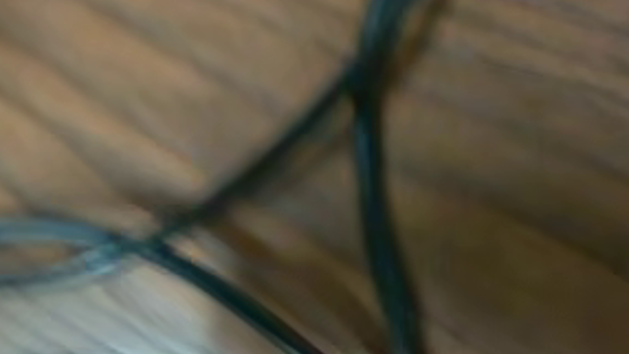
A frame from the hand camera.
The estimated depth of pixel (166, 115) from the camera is 15.9 centimeters.
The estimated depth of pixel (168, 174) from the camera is 15.7 centimeters.
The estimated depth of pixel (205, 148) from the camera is 15.6 centimeters.
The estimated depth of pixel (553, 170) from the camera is 14.3 centimeters.
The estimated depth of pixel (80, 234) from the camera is 15.8 centimeters.
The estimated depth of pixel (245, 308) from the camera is 14.9 centimeters.
